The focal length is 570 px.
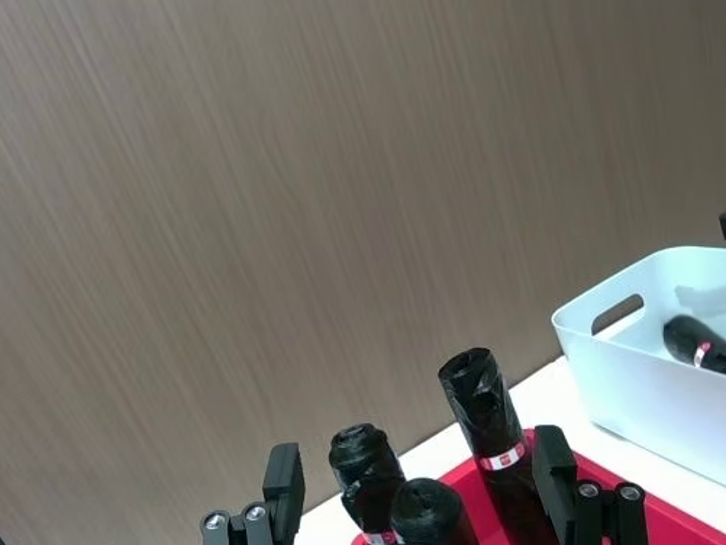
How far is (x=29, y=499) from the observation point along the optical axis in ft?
1.581

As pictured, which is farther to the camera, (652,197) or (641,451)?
(652,197)

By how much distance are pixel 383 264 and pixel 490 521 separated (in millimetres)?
257

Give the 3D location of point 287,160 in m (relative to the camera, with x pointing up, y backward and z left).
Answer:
(0.103, -0.529, 0.069)

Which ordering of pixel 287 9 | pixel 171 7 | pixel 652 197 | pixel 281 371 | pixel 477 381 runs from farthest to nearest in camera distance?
pixel 652 197, pixel 281 371, pixel 287 9, pixel 171 7, pixel 477 381

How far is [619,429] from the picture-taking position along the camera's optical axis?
1.688 ft

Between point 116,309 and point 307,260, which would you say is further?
point 307,260

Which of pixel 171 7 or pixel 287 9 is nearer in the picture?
pixel 171 7

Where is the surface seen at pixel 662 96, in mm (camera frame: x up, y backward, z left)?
(224, -701, -382)

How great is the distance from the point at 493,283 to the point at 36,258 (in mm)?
442

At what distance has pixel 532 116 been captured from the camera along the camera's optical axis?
628mm

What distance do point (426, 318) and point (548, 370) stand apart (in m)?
0.180

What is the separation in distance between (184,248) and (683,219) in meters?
0.635

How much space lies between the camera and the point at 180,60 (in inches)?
19.01

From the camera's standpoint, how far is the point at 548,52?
625 millimetres

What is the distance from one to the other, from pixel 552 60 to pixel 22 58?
0.512 metres

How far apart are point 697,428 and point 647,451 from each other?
0.271 feet

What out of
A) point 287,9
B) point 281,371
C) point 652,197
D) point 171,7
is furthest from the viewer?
point 652,197

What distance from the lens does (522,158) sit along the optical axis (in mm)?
631

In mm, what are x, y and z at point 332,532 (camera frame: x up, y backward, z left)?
(-248, -548, 29)

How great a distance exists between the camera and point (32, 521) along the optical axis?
0.485 m

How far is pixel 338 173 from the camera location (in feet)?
1.803

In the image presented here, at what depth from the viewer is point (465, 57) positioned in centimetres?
58.5
